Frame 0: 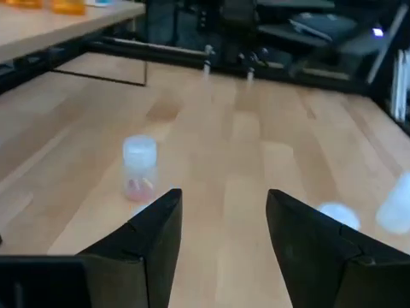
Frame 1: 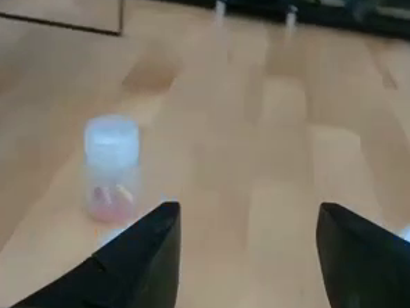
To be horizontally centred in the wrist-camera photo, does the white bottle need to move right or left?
Right.

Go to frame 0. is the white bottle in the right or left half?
Left.

